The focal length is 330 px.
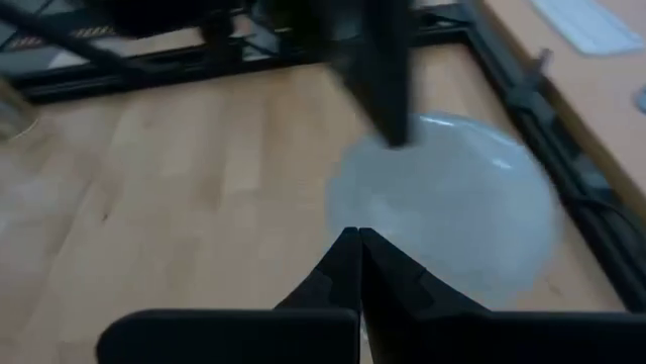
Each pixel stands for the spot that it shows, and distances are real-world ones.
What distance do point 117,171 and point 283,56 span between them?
10.96 inches

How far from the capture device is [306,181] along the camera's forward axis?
365mm

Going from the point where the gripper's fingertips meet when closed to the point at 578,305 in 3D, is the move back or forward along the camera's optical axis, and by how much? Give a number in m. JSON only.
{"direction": "forward", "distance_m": 0.146}

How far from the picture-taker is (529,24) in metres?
0.51

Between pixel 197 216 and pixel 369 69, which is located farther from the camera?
pixel 197 216

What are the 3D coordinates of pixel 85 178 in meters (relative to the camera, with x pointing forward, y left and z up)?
(0.410, 0.303, 0.006)

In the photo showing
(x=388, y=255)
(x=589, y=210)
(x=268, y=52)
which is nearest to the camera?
(x=388, y=255)

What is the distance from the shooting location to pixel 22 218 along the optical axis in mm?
381

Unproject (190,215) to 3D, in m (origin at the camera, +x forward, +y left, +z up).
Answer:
(0.355, 0.147, -0.035)

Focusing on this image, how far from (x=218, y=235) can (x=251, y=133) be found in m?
0.15

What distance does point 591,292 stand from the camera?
260 millimetres

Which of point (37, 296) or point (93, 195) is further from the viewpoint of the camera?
point (93, 195)

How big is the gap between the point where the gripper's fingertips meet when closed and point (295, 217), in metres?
0.23

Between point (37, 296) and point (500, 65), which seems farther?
point (500, 65)

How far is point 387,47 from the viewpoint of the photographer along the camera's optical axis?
11.7cm

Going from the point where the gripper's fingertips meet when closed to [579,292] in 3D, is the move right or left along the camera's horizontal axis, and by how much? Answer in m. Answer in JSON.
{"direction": "right", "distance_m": 0.193}

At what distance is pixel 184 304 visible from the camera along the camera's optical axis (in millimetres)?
294

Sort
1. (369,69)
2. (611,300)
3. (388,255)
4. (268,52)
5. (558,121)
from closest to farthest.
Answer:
1. (388,255)
2. (369,69)
3. (611,300)
4. (558,121)
5. (268,52)

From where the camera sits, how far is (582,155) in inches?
14.08

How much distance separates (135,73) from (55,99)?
5.77 inches

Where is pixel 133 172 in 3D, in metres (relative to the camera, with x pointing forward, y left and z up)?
(0.406, 0.239, 0.014)

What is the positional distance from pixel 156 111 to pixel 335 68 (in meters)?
0.43

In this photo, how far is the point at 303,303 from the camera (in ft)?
0.20

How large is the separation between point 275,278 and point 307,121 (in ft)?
0.69

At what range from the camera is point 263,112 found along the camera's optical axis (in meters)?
0.45

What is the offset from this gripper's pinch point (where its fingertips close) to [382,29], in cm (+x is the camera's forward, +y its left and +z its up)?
(0.7, -0.9, 7.3)

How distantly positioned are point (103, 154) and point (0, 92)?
19.2 cm
